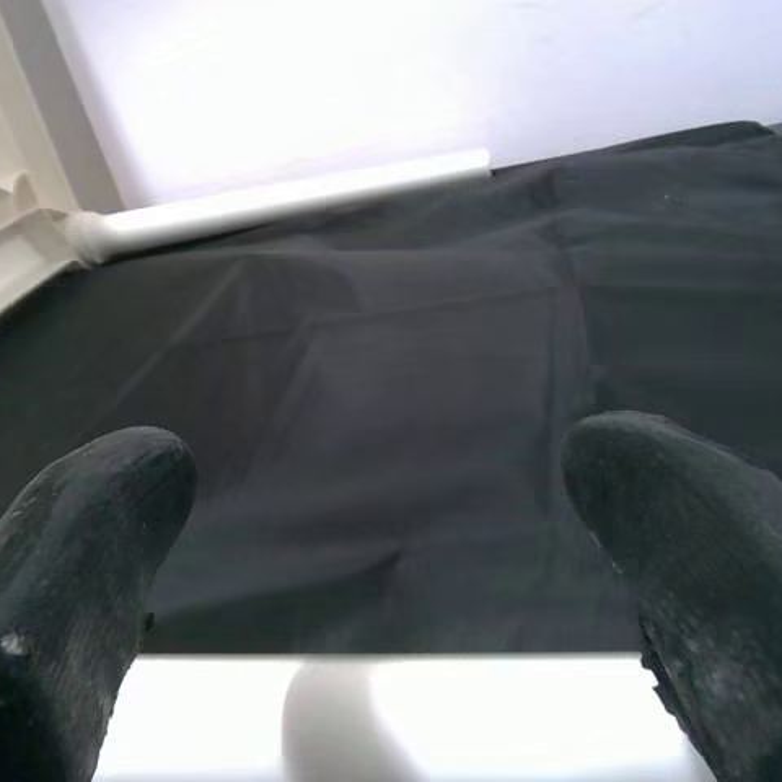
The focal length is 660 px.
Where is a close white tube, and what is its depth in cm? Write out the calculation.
Location: (100, 237)
Opposite edges: (70, 240), (487, 174)
Size in pixels = sqrt((487 - 70)^2 + (240 - 174)^2) = 422 px
True size ≈ 35.0 cm
Depth = focal length * true size / size in pixels = 660 * 35.0 / 422 = 54.7 cm
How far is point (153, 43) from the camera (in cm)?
57.4
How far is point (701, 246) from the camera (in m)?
0.29
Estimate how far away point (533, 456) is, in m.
0.19
